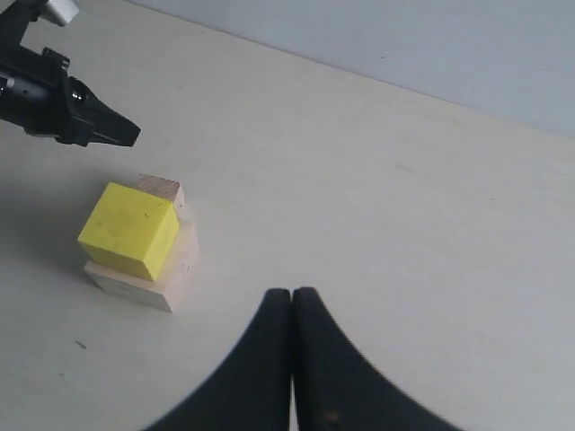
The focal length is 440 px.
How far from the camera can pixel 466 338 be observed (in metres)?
0.51

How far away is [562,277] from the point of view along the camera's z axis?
0.56 metres

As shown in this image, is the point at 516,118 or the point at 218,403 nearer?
the point at 218,403

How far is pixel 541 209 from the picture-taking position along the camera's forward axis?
60.0cm

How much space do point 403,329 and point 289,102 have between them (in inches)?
13.67

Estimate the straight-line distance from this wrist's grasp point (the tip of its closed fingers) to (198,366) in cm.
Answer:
39.1

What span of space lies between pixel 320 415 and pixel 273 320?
1.31 inches

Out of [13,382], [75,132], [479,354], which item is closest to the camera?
[75,132]

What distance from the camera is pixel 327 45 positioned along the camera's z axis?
661 millimetres

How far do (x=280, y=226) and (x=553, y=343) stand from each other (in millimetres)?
344

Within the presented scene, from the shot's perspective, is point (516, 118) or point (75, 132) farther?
point (516, 118)

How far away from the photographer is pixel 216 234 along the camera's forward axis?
21.31 inches

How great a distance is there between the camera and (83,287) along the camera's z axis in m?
0.50

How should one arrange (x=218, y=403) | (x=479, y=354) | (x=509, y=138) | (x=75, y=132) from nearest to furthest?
(x=218, y=403) → (x=75, y=132) → (x=479, y=354) → (x=509, y=138)

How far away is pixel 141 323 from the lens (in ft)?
1.59

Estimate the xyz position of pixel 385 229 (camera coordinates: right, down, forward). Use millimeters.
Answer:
(128, 40, 565)

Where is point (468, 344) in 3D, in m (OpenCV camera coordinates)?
(0.207, 0.166, 0.506)

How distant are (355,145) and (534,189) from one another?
0.825 ft

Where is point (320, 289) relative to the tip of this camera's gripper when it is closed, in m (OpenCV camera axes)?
(0.039, 0.074, 0.400)

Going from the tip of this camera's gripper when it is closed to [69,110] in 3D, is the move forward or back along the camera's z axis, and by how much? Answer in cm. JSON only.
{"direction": "forward", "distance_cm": 24.8}

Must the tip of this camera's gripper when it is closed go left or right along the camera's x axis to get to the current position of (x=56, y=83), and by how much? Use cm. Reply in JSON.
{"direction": "left", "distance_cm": 19.1}

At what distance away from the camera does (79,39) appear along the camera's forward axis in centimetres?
66.5

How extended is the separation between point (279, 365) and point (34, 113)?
37.7cm

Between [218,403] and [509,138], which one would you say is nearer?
[218,403]

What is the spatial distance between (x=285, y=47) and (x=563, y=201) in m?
0.46

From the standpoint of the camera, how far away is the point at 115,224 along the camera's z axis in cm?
38.9

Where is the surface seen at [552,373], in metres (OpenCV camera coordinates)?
(0.299, 0.196, 0.499)
